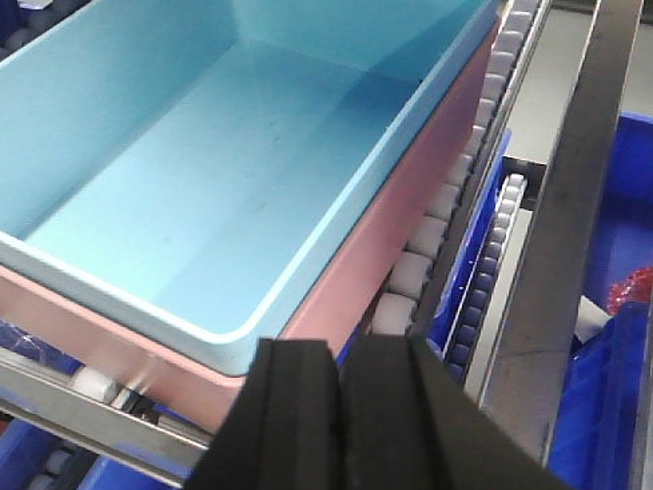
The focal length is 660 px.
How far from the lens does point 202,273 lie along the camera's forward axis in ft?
1.324

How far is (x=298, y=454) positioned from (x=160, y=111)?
435mm

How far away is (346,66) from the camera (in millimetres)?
506

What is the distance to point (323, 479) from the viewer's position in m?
0.082

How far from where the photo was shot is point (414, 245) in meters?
0.460

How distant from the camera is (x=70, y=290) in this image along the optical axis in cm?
29.2

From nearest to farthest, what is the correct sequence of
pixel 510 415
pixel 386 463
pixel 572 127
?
pixel 386 463 → pixel 510 415 → pixel 572 127

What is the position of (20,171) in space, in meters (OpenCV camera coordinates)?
(-0.185, -0.045, 0.401)

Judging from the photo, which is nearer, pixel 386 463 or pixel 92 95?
pixel 386 463

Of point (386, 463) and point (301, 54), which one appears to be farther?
point (301, 54)

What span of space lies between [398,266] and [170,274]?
5.92 inches

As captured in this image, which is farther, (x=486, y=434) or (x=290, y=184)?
(x=290, y=184)

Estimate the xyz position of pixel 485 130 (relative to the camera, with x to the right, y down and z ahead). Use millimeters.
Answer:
(130, -94, 536)

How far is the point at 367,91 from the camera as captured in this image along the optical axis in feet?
1.599

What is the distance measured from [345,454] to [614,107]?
447 millimetres

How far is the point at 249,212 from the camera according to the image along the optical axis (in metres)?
0.429

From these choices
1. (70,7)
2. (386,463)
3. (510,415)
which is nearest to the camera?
(386,463)

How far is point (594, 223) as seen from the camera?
0.404 meters

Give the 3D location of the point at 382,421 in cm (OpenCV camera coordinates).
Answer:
(0.8, 2.5, 9.4)

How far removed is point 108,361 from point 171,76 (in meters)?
0.231

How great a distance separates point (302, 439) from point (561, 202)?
359 mm

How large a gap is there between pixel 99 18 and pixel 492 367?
313 mm

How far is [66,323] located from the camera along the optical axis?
324mm
